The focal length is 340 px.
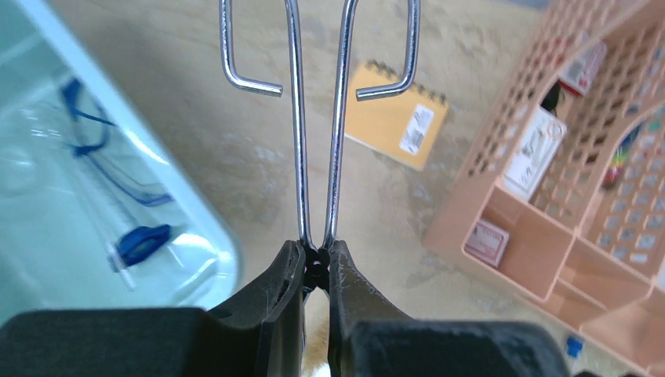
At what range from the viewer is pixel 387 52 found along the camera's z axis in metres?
0.37

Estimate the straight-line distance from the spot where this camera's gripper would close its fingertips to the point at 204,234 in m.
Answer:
0.08

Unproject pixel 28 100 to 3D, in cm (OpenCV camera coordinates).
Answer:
(-28.5, -8.4, 30.7)

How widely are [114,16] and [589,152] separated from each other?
0.48 m

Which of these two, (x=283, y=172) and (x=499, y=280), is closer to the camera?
(x=499, y=280)

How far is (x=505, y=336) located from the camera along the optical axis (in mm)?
32

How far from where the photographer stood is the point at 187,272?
31.6cm

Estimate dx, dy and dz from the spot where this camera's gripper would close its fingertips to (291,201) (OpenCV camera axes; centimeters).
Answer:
(-3.9, -1.5, 19.0)

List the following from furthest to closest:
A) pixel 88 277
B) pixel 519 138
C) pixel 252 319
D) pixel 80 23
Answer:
pixel 80 23
pixel 88 277
pixel 519 138
pixel 252 319

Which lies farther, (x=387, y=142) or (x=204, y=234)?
(x=387, y=142)

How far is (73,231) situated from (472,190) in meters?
0.37

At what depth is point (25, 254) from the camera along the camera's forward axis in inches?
11.85

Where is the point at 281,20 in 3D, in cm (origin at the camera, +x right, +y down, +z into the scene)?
(-6.0, -18.2, 35.6)

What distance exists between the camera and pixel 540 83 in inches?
11.93

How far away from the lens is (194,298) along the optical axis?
31.2 cm

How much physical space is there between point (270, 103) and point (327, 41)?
9.2 centimetres

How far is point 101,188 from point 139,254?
0.253 ft

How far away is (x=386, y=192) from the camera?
35.0 cm

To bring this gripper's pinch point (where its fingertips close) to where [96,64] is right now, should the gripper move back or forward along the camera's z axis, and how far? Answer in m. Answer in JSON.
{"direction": "forward", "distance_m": 0.044}

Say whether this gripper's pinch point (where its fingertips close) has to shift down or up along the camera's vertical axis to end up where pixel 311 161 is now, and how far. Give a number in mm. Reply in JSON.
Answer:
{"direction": "up", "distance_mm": 56}

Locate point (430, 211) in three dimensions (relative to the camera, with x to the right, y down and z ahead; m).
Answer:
(0.097, 0.021, 0.354)

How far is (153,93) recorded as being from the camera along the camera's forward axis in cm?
33.3

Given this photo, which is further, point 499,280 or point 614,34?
point 614,34

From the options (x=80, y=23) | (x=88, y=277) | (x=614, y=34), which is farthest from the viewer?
(x=614, y=34)

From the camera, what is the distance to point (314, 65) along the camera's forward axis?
0.35 metres

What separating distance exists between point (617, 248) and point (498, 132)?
0.16m

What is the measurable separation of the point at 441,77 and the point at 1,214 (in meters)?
0.45
